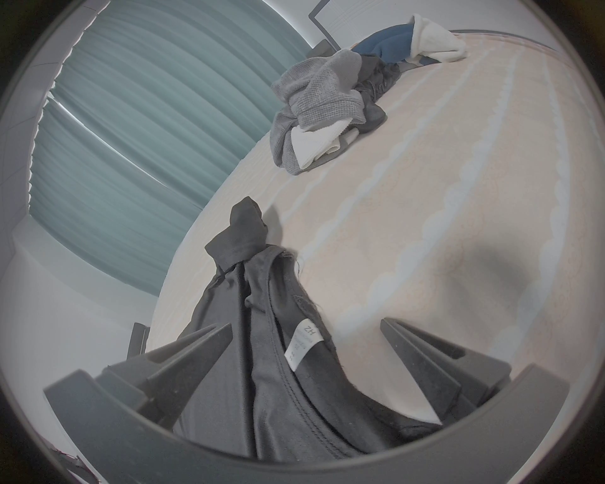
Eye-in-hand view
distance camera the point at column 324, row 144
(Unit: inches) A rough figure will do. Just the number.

7

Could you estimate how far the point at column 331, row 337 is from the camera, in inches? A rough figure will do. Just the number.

4

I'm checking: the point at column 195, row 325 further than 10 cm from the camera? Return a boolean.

true

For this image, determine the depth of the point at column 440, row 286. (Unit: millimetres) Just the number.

72

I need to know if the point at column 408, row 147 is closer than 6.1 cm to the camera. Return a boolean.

false

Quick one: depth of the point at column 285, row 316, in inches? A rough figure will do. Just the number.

5

